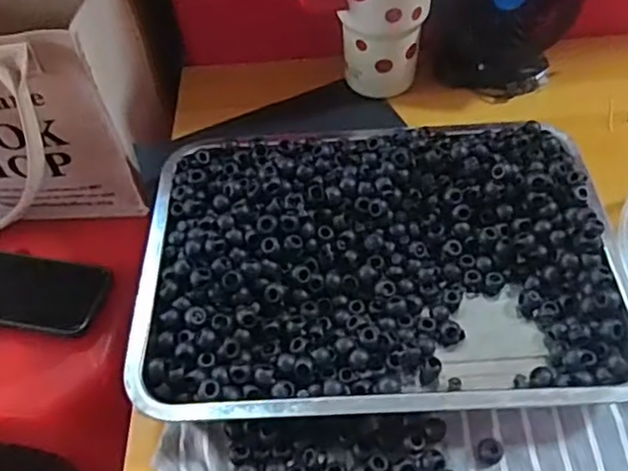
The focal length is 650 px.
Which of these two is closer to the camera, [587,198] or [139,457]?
[139,457]

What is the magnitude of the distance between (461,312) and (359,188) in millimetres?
121

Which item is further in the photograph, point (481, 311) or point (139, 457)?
point (481, 311)

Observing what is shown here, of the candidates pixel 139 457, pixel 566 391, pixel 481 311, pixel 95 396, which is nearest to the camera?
pixel 566 391

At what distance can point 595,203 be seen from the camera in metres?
0.489

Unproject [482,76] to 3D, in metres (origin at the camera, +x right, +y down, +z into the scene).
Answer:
(0.162, -0.153, 0.623)

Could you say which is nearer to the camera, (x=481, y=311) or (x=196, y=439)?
(x=196, y=439)

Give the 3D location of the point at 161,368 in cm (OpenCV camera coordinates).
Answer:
(-10.2, 8.9, 43.7)

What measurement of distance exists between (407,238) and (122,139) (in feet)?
0.927

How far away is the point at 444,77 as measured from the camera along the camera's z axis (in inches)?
24.97

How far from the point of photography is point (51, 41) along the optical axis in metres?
0.507

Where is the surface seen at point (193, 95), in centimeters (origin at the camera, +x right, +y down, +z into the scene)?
(-12.0, -13.9, 64.5)

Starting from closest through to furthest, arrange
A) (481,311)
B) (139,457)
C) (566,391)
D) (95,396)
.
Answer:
(566,391) → (139,457) → (481,311) → (95,396)

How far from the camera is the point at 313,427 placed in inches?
16.99

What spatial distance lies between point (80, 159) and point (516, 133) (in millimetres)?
395

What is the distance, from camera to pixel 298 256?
1.595 ft

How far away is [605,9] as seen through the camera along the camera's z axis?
2.232 feet

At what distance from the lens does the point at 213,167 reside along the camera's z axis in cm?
53.1

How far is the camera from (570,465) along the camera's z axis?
0.415 metres

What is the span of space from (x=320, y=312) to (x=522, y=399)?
0.487ft

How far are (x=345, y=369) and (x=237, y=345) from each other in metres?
0.075

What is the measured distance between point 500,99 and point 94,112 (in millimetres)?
377

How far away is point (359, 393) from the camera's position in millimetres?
429
